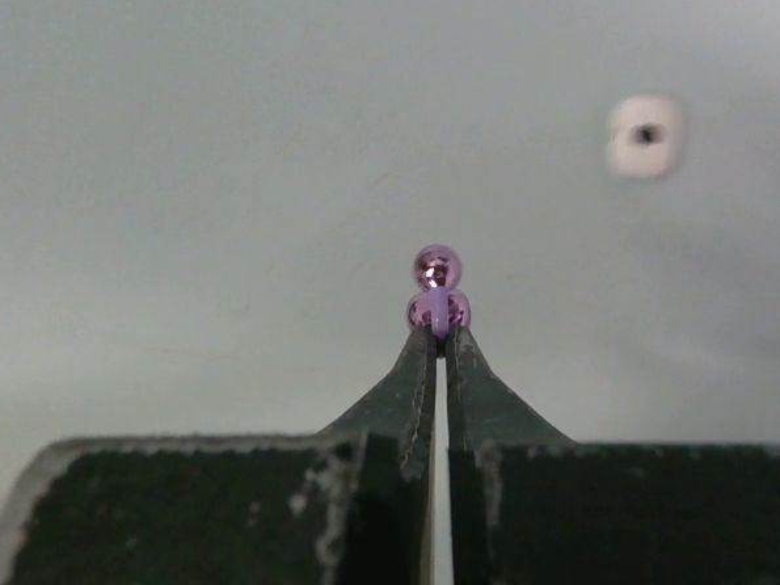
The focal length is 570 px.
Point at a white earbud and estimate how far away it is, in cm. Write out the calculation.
Position in the image: (646, 118)
Edge pixels: (646, 96), (646, 177)
Size in pixels = 177 - 96 = 81 px
Actual size ≈ 5.3 cm
Distance from the camera = focal length · actual size / size in pixels = 570 · 5.3 / 81 = 37.3 cm
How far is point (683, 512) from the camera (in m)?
0.032
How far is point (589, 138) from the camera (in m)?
0.376
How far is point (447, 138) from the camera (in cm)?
34.3
